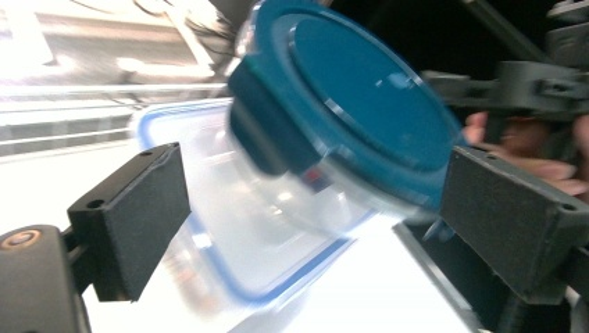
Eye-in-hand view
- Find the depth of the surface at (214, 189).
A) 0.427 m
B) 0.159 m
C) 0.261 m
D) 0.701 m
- B
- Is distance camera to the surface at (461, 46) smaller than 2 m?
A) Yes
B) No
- A
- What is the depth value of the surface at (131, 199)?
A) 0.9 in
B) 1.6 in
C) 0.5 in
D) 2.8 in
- D
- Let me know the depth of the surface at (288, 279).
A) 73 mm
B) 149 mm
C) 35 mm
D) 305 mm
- B
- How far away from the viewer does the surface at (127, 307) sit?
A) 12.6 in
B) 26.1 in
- A
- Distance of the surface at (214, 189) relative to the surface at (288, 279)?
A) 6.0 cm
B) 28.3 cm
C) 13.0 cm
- A
